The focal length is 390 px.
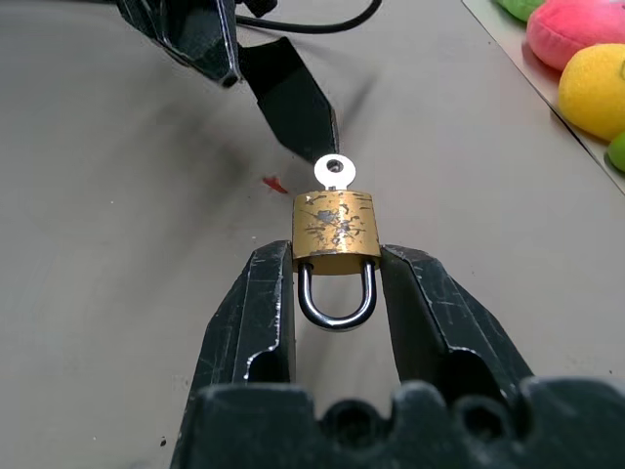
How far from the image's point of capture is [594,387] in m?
0.054

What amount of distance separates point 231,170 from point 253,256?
10.6 cm

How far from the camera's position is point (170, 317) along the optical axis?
0.144 metres

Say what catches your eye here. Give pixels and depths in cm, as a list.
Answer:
- brass padlock [337, 232]: 10.1 cm

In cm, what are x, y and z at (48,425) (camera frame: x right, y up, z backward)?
(-7.8, -5.8, -11.5)

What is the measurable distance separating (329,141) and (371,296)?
0.076m

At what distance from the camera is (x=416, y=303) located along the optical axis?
0.074 m

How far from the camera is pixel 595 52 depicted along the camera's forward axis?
251mm

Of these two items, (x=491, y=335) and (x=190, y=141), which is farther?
(x=190, y=141)

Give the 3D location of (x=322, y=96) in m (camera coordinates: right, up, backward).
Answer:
(0.006, 0.057, -0.159)

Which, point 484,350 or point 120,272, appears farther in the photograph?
point 120,272

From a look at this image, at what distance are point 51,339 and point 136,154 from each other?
0.092 m

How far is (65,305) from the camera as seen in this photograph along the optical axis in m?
0.137

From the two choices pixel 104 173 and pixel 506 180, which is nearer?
pixel 104 173

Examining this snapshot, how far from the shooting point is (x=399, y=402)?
0.055 m

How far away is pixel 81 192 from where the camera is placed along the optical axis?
16.6 cm

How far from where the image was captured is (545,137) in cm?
25.8

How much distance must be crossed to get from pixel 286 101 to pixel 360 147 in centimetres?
6.9
